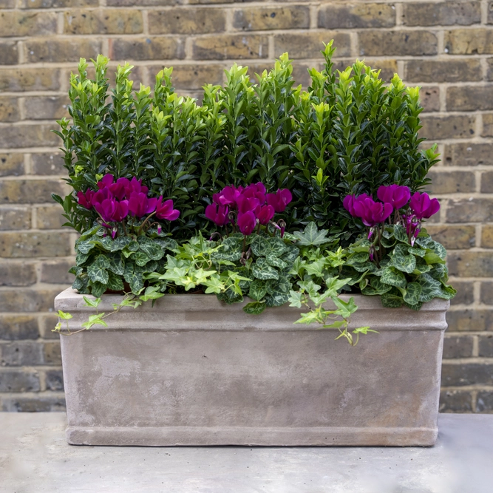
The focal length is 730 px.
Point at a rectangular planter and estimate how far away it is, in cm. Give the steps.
Pixel: (250, 375)
Edge pixels: (63, 372), (439, 378)
Span in the image = sqrt((439 - 63)^2 + (378 - 372)^2) = 376 px
Physical span: about 56.8 cm
Depth = focal length * physical span / span in the image = 730 * 56.8 / 376 = 110.3 cm
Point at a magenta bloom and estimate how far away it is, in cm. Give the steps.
Pixel: (372, 211)
Edge pixels: (353, 208), (390, 213)
Span in the image = sqrt((390 - 353)^2 + (213 - 208)^2) = 37 px
Physical span: about 5.6 cm
Depth = focal length * physical span / span in the image = 730 * 5.6 / 37 = 110.5 cm
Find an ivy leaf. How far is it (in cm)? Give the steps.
Pixel: (312, 236)
Edge pixels: (294, 235), (331, 239)
Span in the image = sqrt((331 - 294)^2 + (239 - 235)^2) = 37 px
Physical span: about 5.9 cm
Depth = focal length * physical span / span in the image = 730 * 5.9 / 37 = 116.4 cm
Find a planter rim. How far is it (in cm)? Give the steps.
Pixel: (241, 321)
Edge pixels: (55, 306), (445, 321)
Span in the image = sqrt((445 - 55)^2 + (321 - 306)^2) = 390 px
Physical span: about 58.4 cm
Depth = focal length * physical span / span in the image = 730 * 58.4 / 390 = 109.3 cm
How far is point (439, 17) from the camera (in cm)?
145.6
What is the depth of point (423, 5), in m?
1.458
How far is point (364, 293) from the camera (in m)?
1.088
